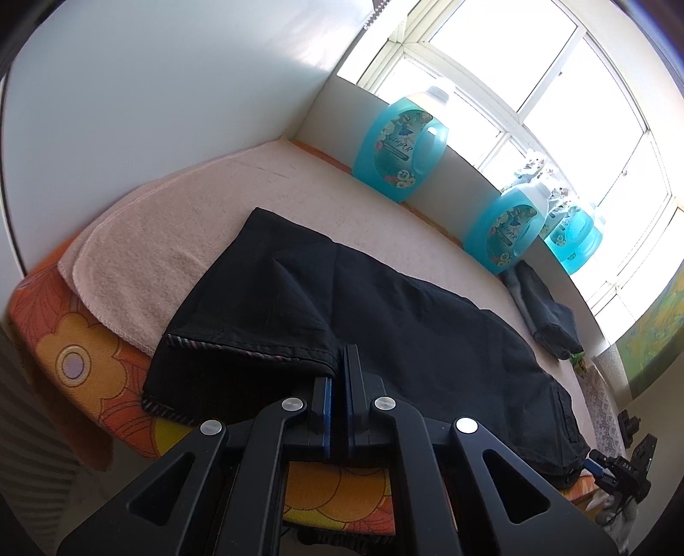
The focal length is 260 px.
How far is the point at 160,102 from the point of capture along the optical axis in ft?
0.47

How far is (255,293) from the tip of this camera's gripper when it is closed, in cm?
6.2

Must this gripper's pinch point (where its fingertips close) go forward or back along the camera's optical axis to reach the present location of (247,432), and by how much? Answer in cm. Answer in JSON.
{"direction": "back", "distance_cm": 6.4}

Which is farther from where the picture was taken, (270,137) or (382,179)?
(382,179)

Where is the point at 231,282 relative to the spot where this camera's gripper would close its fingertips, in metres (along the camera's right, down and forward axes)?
(-0.068, -0.036, 0.030)

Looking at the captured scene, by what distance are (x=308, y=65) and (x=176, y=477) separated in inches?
20.59

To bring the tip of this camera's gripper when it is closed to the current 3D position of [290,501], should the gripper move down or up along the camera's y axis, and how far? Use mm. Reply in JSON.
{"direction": "down", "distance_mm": 72}

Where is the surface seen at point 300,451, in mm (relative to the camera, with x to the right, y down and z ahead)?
(-11, 48, 64)

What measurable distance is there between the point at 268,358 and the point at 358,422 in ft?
0.17

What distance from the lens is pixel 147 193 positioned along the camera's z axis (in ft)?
0.60

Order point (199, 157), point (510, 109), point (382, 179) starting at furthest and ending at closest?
point (510, 109), point (382, 179), point (199, 157)

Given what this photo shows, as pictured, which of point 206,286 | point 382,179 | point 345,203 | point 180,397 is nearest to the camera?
point 180,397

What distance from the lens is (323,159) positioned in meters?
0.54

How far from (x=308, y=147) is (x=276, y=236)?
17.36 inches

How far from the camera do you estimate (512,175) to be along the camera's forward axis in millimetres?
675

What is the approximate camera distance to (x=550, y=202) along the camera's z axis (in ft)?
2.11

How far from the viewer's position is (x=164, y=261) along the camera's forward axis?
0.508 feet

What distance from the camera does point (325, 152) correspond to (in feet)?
1.93

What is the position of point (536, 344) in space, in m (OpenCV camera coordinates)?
(0.464, 0.140, 0.473)

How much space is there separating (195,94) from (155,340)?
226mm

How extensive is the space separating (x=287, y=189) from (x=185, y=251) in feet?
0.63

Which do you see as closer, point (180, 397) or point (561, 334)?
point (180, 397)

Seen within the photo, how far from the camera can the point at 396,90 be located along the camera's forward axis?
1044 mm

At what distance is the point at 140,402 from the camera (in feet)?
0.31

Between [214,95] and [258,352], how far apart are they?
0.887 feet

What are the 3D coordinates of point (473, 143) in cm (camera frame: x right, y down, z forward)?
(72.7, -74.9, 111.6)

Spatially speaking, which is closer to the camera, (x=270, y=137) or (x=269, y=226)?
(x=269, y=226)
